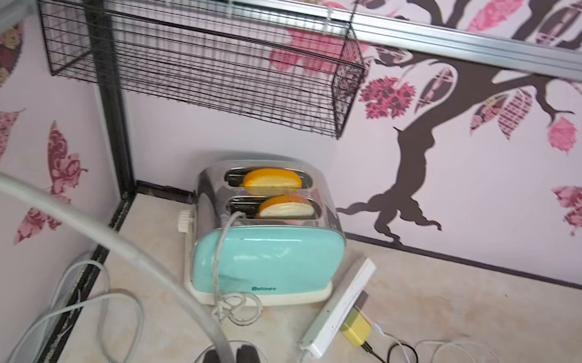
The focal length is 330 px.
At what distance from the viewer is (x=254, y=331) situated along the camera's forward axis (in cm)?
57.3

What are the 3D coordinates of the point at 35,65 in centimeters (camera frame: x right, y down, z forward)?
(-33.1, -14.2, 37.0)

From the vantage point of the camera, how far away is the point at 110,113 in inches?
22.70

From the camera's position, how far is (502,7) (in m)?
0.497

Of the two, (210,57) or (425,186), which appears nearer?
(210,57)

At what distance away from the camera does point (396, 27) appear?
491 millimetres

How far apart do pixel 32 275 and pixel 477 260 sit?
3.008 ft

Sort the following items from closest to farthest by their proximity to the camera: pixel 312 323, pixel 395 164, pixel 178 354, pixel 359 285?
pixel 178 354
pixel 312 323
pixel 359 285
pixel 395 164

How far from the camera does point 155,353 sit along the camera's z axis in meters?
0.501

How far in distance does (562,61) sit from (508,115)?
104 mm

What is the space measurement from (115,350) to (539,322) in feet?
2.631

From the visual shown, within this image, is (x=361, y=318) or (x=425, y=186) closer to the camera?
(x=361, y=318)

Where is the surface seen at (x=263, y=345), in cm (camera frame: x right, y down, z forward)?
(-5.1, 26.4, 56.3)

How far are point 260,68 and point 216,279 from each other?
1.067ft

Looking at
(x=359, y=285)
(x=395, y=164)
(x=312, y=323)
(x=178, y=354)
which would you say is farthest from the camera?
(x=395, y=164)

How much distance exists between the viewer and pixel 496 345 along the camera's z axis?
69.1cm

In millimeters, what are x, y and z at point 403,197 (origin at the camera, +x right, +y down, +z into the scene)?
(223, 32, 743)

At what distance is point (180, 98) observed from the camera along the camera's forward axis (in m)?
0.589

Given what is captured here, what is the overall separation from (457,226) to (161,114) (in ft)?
2.179

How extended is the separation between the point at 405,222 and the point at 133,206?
1.981ft

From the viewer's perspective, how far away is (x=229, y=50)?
53.0 cm

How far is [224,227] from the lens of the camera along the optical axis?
464 millimetres

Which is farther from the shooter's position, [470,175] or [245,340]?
[470,175]
